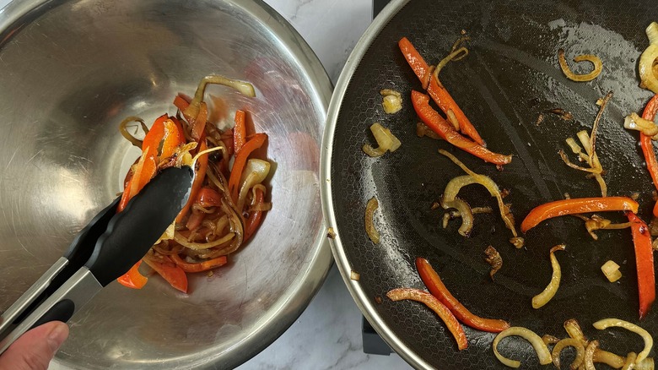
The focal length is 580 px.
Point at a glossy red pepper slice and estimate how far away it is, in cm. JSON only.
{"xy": [576, 209], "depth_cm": 35.0}
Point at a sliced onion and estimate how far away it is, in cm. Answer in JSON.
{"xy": [492, 192], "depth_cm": 35.3}
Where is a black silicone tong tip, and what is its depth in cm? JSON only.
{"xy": [140, 224], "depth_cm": 31.9}
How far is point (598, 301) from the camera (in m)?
0.351
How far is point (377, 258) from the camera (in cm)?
34.7
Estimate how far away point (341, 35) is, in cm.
42.4
